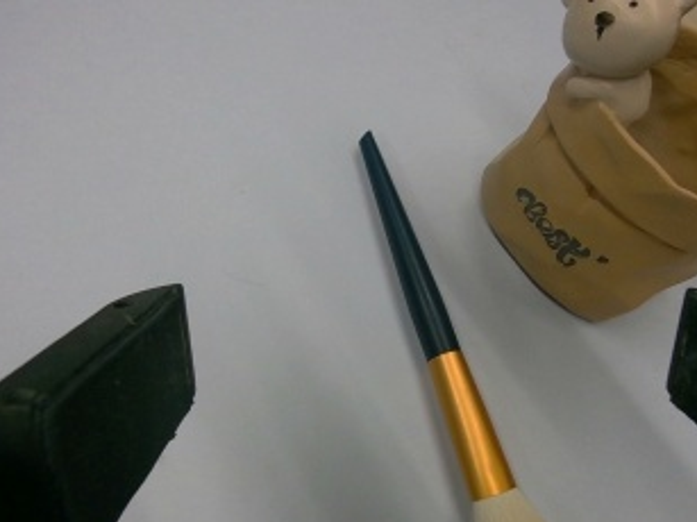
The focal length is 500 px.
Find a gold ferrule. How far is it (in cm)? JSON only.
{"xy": [486, 470], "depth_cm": 15.0}
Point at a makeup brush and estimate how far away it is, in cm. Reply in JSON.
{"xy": [466, 416], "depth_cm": 15.6}
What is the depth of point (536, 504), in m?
0.159
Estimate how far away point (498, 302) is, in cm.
19.0
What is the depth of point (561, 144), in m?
0.149
